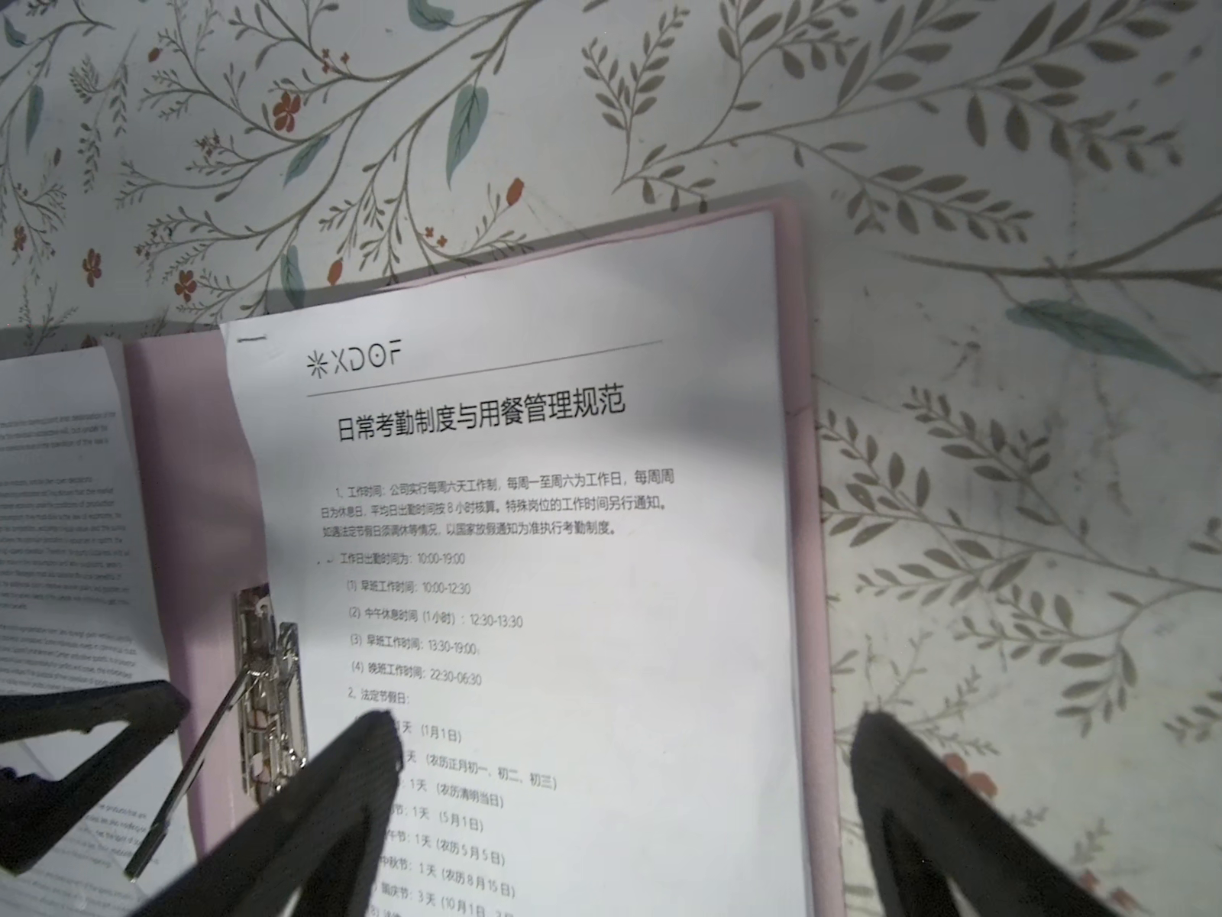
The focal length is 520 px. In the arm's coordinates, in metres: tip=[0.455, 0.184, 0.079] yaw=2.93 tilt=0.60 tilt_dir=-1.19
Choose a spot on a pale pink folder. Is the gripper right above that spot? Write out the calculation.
Pale pink folder: at (801, 476)
Spot straight below the gripper: (695, 634)
Error right in the image ~ 0.030 m
Error up in the image ~ 0.044 m
Image right, in the arm's axes = (cos(yaw), sin(yaw)) = (cos(2.93), sin(2.93)) = (-0.978, 0.210)
Image up, in the arm's axes = (-sin(yaw), cos(yaw)) = (-0.210, -0.978)
Move = error right * image right + error up * image up = 0.030 * (-0.978, 0.210) + 0.044 * (-0.210, -0.978) = (-0.039, -0.037) m
New position = tip + move = (0.455, 0.184) + (-0.039, -0.037) = (0.416, 0.147) m
Distance to move = sqrt((-0.039)**2 + (-0.037)**2) = 0.054 m
Lined up (within 0.02 m)? 0.054 >= 0.02, so no
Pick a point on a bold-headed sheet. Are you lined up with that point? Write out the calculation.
Bold-headed sheet: at (557, 516)
Spot straight below the gripper: (695, 634)
Error right in the image ~ -0.045 m
Error up in the image ~ 0.031 m
Image right, in the arm's axes = (cos(yaw), sin(yaw)) = (cos(2.93), sin(2.93)) = (-0.978, 0.210)
Image up, in the arm's axes = (-sin(yaw), cos(yaw)) = (-0.210, -0.978)
Move = error right * image right + error up * image up = -0.045 * (-0.978, 0.210) + 0.031 * (-0.210, -0.978) = (0.037, -0.040) m
New position = tip + move = (0.455, 0.184) + (0.037, -0.040) = (0.492, 0.144) m
Distance to move = sqrt(0.037**2 + (-0.040)**2) = 0.054 m
Lined up (within 0.02 m)? 0.054 >= 0.02, so no
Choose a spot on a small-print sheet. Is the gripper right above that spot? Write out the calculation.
Small-print sheet: at (24, 516)
Spot straight below the gripper: (695, 634)
Error right in the image ~ -0.375 m
Error up in the image ~ 0.020 m
Image right, in the arm's axes = (cos(yaw), sin(yaw)) = (cos(2.93), sin(2.93)) = (-0.978, 0.210)
Image up, in the arm's axes = (-sin(yaw), cos(yaw)) = (-0.210, -0.978)
Move = error right * image right + error up * image up = -0.375 * (-0.978, 0.210) + 0.020 * (-0.210, -0.978) = (0.363, -0.098) m
New position = tip + move = (0.455, 0.184) + (0.363, -0.098) = (0.818, 0.086) m
Distance to move = sqrt(0.363**2 + (-0.098)**2) = 0.376 m
Lined up (within 0.02 m)? 0.376 >= 0.02, so no
